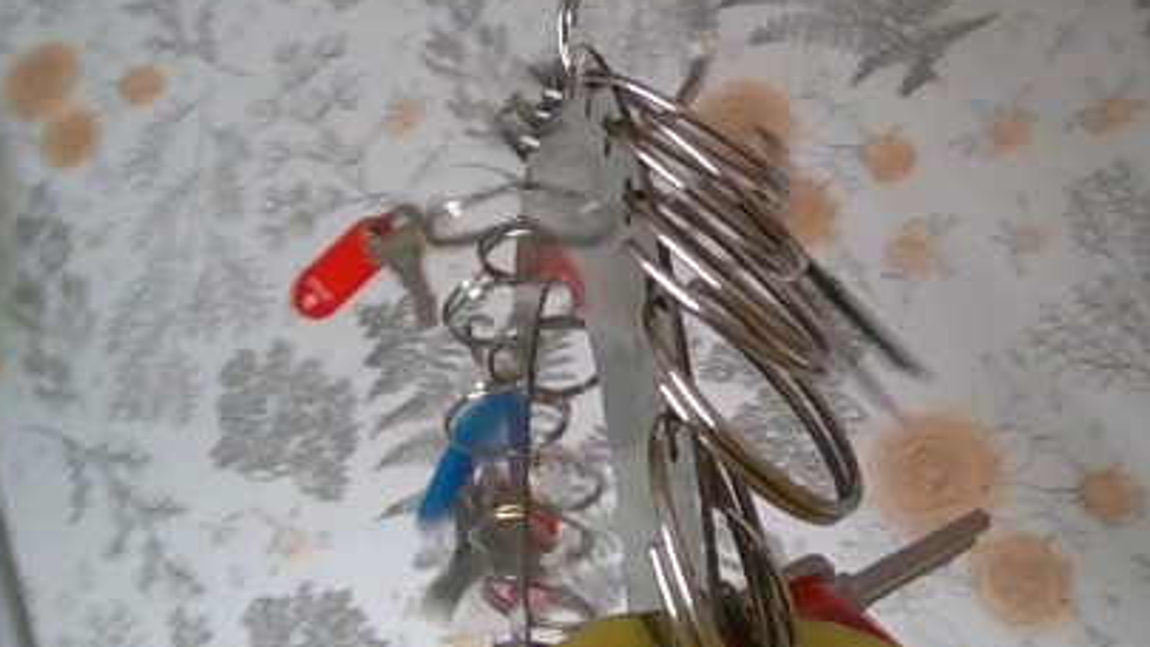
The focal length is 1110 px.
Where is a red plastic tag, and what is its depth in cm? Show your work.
Location: (347, 265)
Edges: (299, 313), (387, 225)
Apparent size = √((387 - 299)² + (313 - 225)²) = 124 px
True size ≈ 4.8 cm
Distance from the camera = focal length · true size / apparent size = 1110 · 4.8 / 124 = 43.0 cm
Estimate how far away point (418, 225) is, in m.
0.43
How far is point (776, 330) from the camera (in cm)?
9.3
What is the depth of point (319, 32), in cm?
48.2
